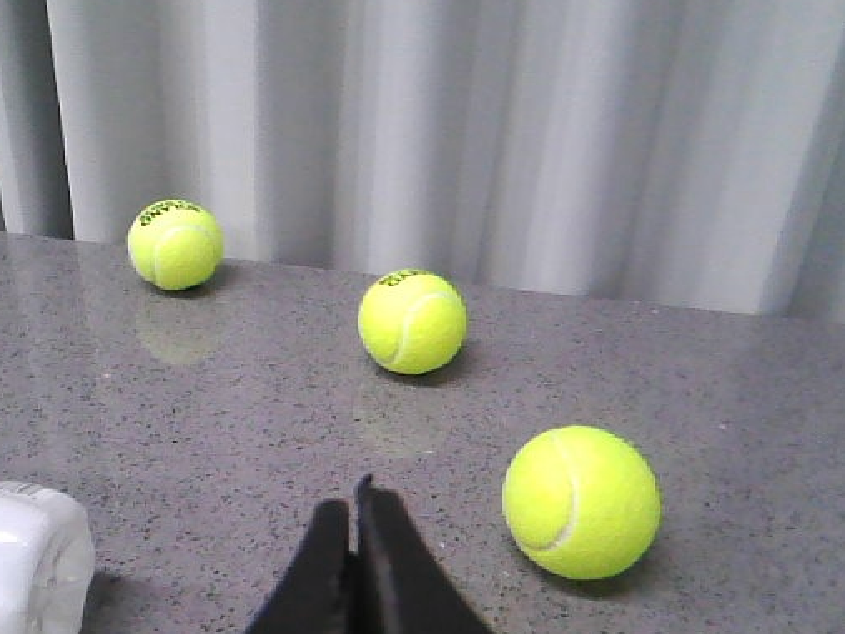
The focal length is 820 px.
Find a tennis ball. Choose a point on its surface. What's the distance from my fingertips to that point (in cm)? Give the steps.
Where the fingertips would meet: at (365, 556), depth ≈ 11.7 cm
Tennis ball: at (579, 496), depth ≈ 34.5 cm
Forward = object depth − fingertip depth = 34.5 − 11.7 = 22.8 cm
Right of the fingertips ≈ 9.6 cm
Down from the fingertips ≈ 3.7 cm
Straight-line distance = √(forward² + right² + down²) = √(22.8² + 9.6² + 3.7²) = 25.0 cm
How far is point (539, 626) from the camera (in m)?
0.35
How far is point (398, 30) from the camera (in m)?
0.59
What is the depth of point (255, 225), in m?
0.66
